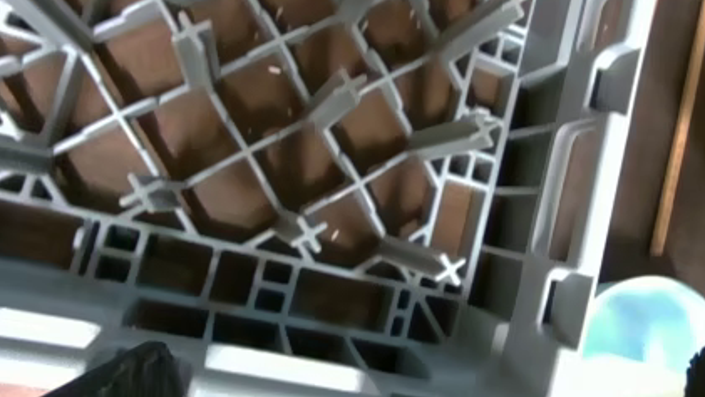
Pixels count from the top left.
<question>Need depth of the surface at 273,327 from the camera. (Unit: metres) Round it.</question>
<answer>0.26 metres.</answer>
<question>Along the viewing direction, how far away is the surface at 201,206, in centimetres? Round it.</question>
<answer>26 centimetres.</answer>
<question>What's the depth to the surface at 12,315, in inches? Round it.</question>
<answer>7 inches.</answer>
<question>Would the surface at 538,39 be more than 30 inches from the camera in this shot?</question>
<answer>No.</answer>
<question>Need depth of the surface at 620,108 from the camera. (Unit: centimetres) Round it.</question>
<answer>21 centimetres.</answer>
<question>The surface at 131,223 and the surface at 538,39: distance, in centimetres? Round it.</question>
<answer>21 centimetres.</answer>
